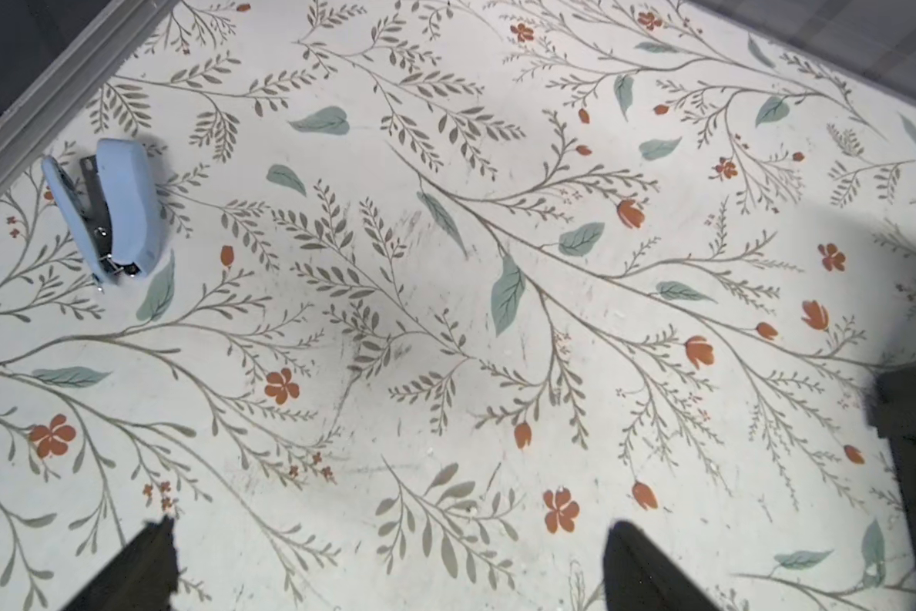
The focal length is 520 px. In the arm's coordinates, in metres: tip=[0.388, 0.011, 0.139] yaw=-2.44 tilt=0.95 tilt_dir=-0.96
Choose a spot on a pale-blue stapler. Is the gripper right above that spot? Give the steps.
Pale-blue stapler: at (115, 226)
Spot straight below the gripper: (343, 545)
Error right in the picture ≈ -0.101 m
Error up in the picture ≈ 0.111 m
Picture right, in the arm's axes = (cos(yaw), sin(yaw)) = (cos(-2.44), sin(-2.44)) = (-0.764, -0.645)
Picture up, in the arm's axes = (-sin(yaw), cos(yaw)) = (0.645, -0.764)
Move = error right × picture right + error up × picture up = -0.101 × (-0.764, -0.645) + 0.111 × (0.645, -0.764) = (0.149, -0.020) m
New position = tip + move = (0.388, 0.011) + (0.149, -0.020) = (0.537, -0.009) m
Distance to move = √(0.149² + (-0.020)²) = 0.150 m
Lined up (within 0.02 m)? 0.150 ≥ 0.02, so no
